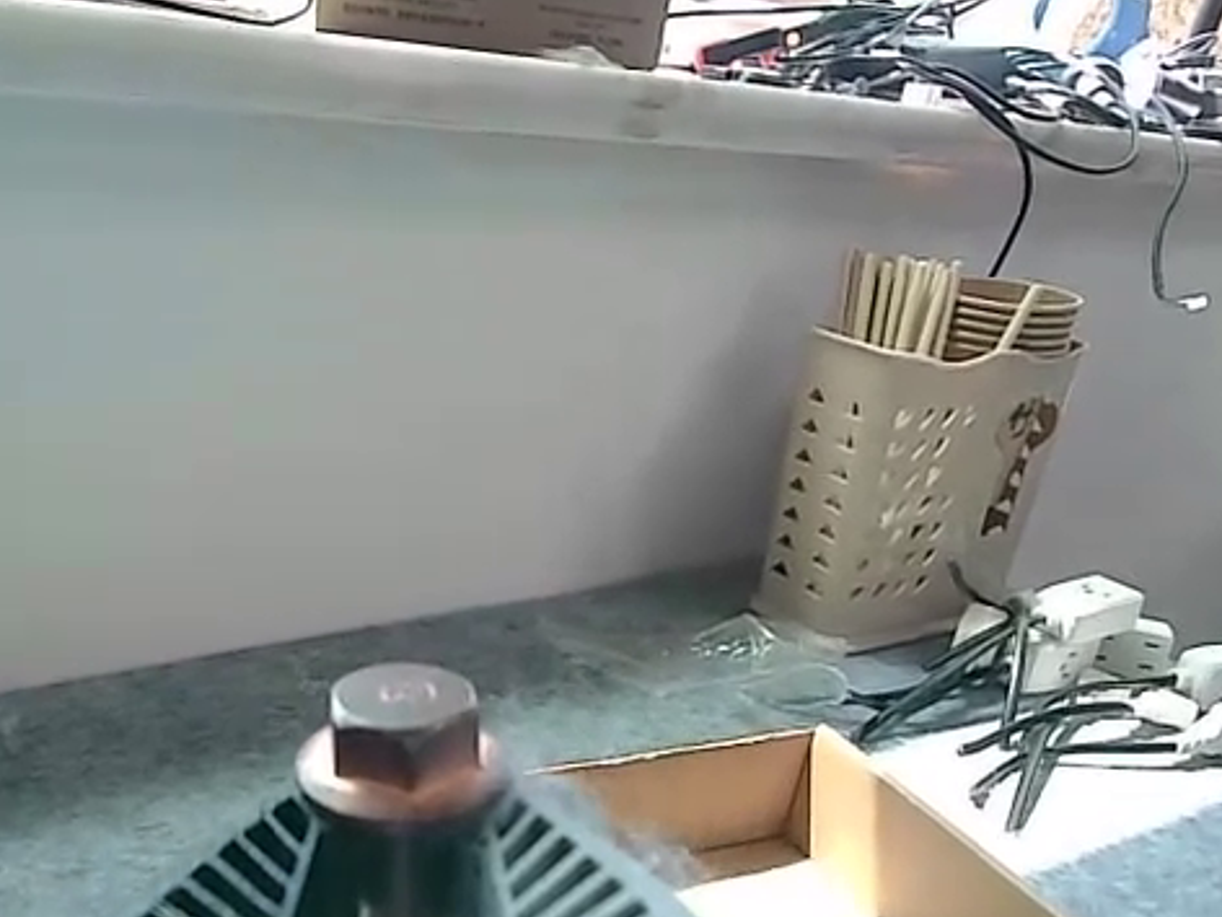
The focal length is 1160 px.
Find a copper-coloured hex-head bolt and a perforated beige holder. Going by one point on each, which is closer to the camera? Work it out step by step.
Copper-coloured hex-head bolt: pixel (402, 752), depth ≈ 11.9 cm
Perforated beige holder: pixel (915, 454), depth ≈ 58.4 cm
Compare the depths: 11.9 < 58.4
Closer to the camera: copper-coloured hex-head bolt
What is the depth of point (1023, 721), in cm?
54.6
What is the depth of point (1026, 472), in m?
0.632
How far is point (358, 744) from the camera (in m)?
0.121
